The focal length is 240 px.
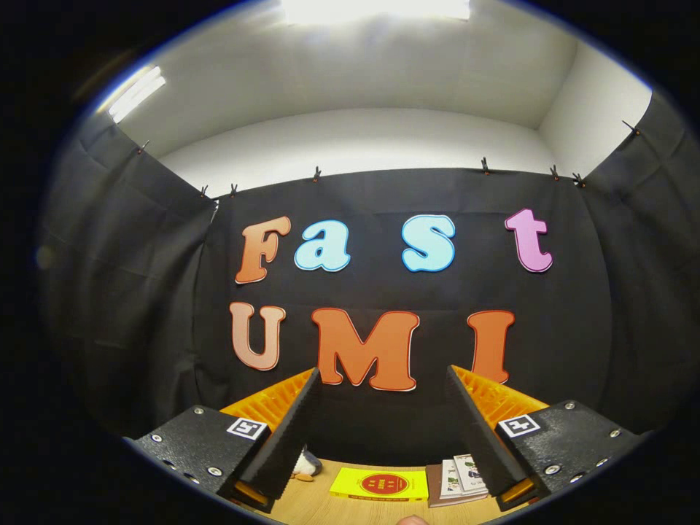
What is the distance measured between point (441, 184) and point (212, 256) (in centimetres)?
120.8

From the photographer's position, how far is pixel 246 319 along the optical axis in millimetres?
935

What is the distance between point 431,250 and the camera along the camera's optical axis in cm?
77.9

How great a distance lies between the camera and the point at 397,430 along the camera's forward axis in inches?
22.59

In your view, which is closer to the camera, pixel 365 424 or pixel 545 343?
pixel 545 343

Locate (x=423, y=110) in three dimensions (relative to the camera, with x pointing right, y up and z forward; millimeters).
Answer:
(653, 1764, 1852)

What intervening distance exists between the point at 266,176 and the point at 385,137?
1024mm

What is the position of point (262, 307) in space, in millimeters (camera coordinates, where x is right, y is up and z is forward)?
(-365, -205, 925)

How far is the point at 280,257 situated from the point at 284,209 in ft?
0.953

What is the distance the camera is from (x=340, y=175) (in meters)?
1.085

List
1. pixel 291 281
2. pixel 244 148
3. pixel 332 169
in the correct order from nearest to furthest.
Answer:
1. pixel 291 281
2. pixel 332 169
3. pixel 244 148

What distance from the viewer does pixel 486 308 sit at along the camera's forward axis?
644mm

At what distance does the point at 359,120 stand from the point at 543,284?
6.938 feet

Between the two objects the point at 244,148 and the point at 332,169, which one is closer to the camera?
the point at 332,169

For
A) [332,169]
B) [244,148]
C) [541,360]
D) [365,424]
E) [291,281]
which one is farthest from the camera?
[244,148]

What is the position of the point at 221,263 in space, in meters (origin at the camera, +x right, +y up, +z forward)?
(-0.676, 0.001, 1.126)

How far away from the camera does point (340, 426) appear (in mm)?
634

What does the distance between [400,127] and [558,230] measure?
1688 millimetres

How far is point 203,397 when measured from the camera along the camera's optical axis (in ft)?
2.757

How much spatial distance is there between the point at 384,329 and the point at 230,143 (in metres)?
2.684

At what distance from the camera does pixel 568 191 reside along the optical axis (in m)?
0.678

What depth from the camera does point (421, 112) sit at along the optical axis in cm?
183.0

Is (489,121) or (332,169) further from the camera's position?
(489,121)
